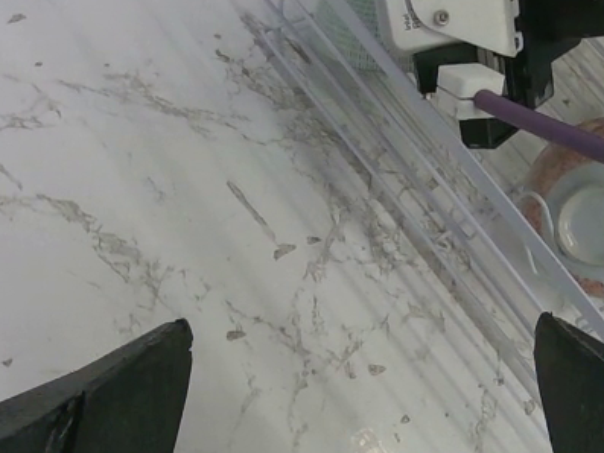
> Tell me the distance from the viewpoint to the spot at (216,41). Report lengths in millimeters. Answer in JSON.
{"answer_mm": 438}
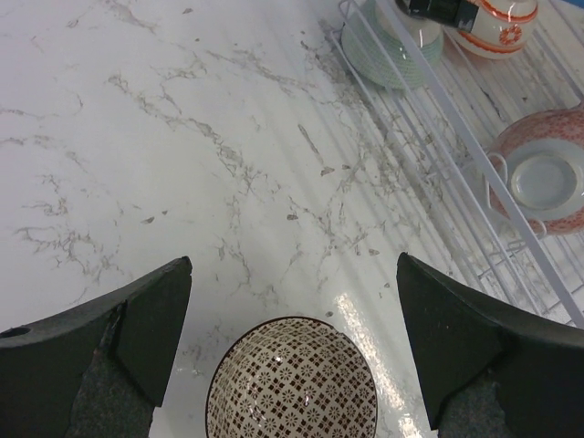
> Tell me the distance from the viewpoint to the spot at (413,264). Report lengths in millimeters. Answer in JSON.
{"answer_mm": 131}
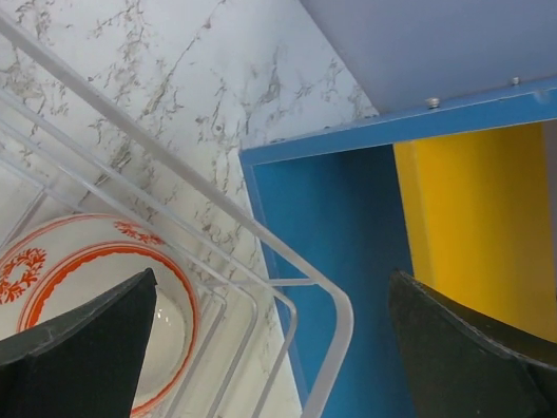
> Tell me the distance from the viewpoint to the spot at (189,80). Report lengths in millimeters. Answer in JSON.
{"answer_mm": 284}
